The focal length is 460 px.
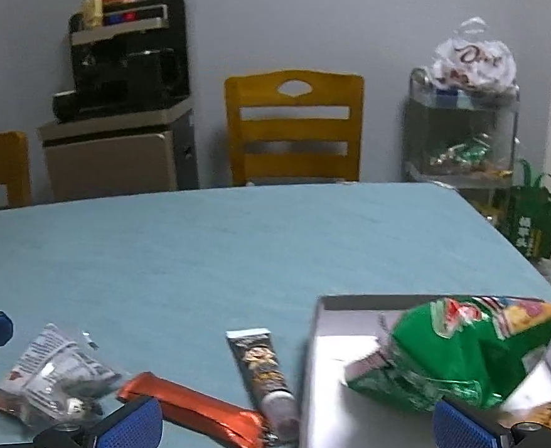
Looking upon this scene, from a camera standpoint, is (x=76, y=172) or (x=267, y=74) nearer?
(x=76, y=172)

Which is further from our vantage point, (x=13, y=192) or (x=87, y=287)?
(x=13, y=192)

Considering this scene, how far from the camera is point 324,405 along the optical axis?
30.3cm

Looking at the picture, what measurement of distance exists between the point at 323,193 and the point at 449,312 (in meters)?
0.487

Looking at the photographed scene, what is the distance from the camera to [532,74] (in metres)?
1.550

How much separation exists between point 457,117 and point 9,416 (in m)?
1.577

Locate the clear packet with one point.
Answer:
(54,380)

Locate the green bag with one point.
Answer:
(459,355)

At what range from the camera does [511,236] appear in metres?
1.605

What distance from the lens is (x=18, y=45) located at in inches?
61.21

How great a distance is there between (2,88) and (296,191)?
59.86 inches

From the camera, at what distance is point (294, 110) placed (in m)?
1.608

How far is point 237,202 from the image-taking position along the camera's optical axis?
2.354 feet

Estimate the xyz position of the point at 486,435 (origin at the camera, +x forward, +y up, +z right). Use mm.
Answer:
(93, -48, 49)

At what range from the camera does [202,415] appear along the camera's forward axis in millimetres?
286

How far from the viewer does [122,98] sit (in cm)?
151.7

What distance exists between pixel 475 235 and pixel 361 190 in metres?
0.225

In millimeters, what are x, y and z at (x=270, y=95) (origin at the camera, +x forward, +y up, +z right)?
(1477, 418, -20)

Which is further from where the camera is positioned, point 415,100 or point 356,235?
point 415,100
